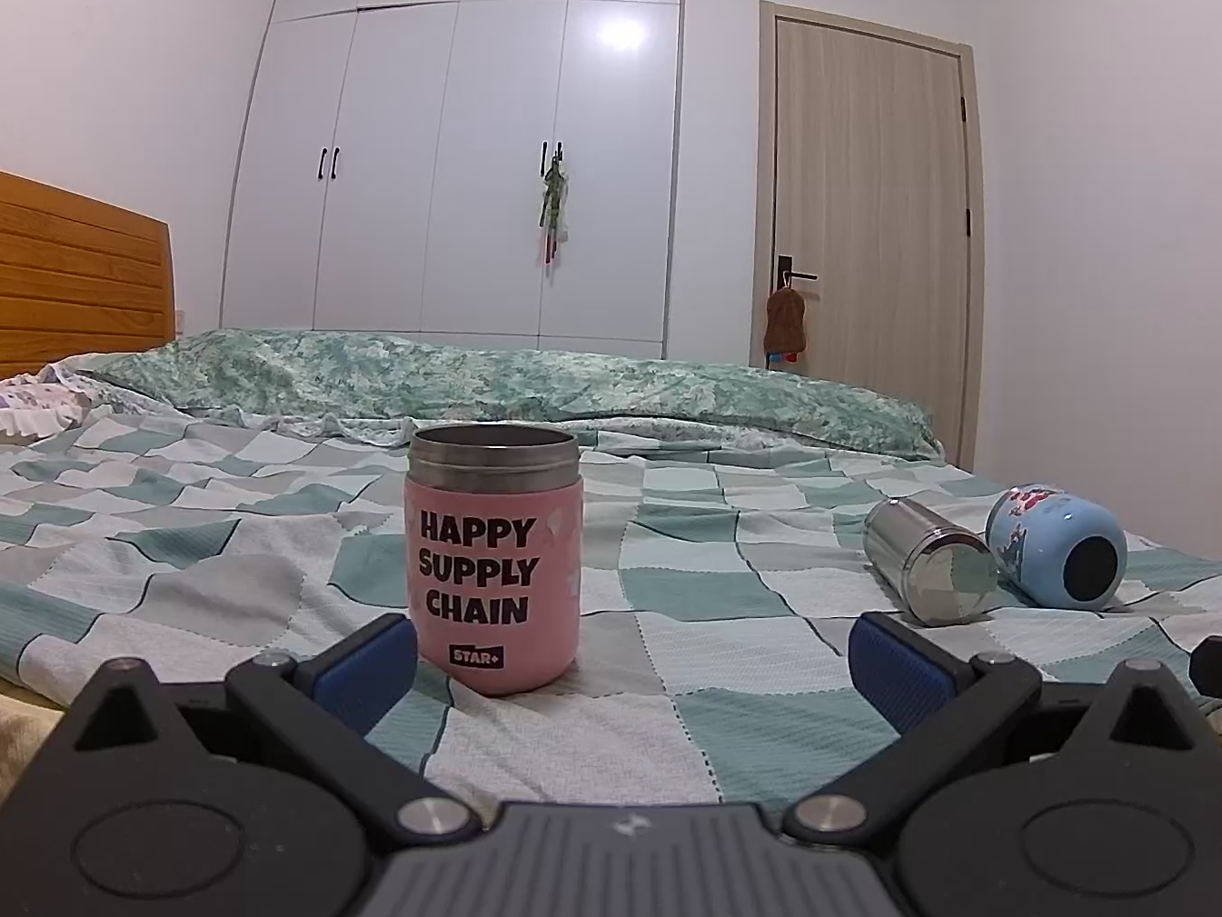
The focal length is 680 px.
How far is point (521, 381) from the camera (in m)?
1.20
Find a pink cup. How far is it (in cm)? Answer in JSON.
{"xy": [493, 494], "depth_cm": 26.8}
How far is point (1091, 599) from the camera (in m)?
0.38
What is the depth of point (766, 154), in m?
2.27
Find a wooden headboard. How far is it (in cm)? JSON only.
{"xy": [104, 281], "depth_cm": 144.6}
